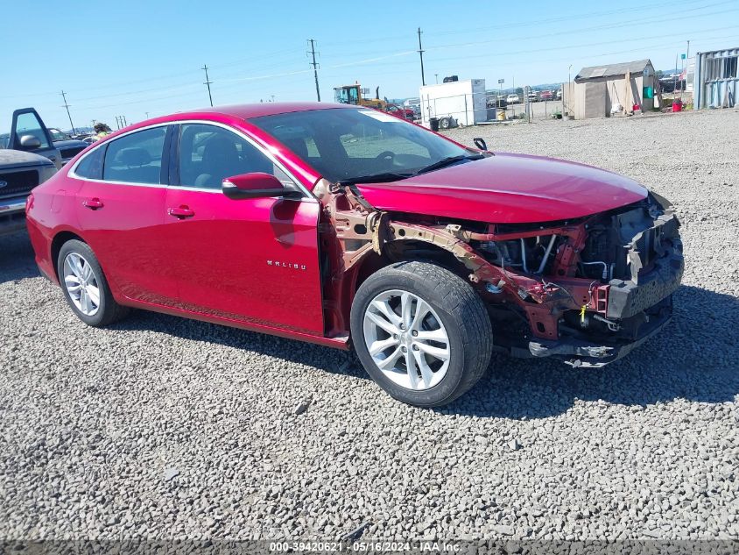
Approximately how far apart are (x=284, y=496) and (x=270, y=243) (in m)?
1.53

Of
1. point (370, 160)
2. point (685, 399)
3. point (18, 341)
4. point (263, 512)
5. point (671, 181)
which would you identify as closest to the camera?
point (263, 512)

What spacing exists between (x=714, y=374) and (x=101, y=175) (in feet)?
15.1

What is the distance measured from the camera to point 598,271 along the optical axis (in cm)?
332

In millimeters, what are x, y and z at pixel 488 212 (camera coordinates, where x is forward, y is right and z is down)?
(3195, 613, -335)

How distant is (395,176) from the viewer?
152 inches

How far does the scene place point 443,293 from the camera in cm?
325

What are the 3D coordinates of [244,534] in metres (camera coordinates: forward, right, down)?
(2.70, -0.54, 1.12)

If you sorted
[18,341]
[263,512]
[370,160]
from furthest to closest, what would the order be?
[18,341], [370,160], [263,512]

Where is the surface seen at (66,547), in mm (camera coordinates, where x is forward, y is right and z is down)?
(2737, -1337, 1192)

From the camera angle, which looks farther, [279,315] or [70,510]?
[279,315]

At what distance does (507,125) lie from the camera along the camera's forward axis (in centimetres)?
3234

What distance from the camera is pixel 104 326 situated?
17.6ft

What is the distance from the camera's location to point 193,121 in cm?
436

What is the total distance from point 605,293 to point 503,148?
16457 mm

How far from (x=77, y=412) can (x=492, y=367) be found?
2642 millimetres

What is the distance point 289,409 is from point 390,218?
129 cm

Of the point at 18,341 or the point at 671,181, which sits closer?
the point at 18,341

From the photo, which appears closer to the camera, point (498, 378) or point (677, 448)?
point (677, 448)

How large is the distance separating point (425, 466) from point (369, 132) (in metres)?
2.52

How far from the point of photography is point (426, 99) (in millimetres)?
40403

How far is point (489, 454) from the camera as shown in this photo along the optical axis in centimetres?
307

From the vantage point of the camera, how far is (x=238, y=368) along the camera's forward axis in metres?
4.32
